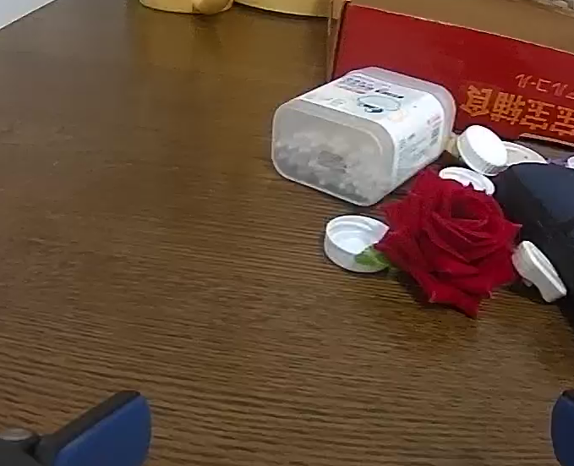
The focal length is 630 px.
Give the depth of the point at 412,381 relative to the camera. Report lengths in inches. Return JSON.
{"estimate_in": 8.2}
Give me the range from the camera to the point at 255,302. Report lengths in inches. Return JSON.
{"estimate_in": 9.2}
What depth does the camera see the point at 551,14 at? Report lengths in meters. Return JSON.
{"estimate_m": 0.571}
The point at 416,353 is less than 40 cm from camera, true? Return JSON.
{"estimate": true}
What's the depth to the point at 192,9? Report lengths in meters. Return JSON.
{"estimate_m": 0.569}
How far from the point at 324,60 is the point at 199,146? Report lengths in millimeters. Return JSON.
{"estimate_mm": 199}
